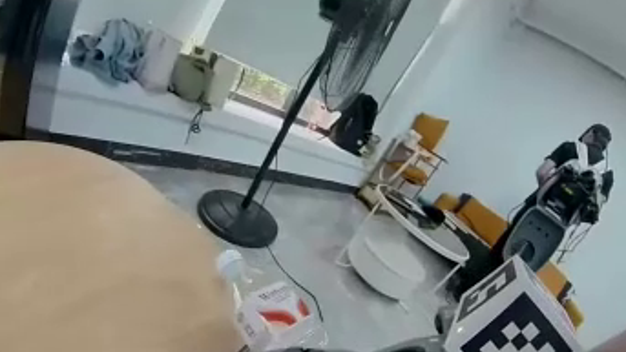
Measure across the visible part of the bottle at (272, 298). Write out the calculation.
Real size: about 6.5 cm
Endpoints: (236, 323), (293, 285)
Size in pixels = sqrt((293 - 236)^2 + (323 - 285)^2) = 69 px
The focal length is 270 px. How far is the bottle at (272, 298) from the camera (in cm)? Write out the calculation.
Distance from the camera = focal length * real size / size in pixels = 270 * 6.5 / 69 = 25.4 cm
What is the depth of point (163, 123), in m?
1.188
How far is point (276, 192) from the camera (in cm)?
181.0
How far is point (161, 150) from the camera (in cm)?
127.5
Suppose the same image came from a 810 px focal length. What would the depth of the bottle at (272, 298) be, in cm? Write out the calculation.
Distance from the camera = focal length * real size / size in pixels = 810 * 6.5 / 69 = 76.3 cm
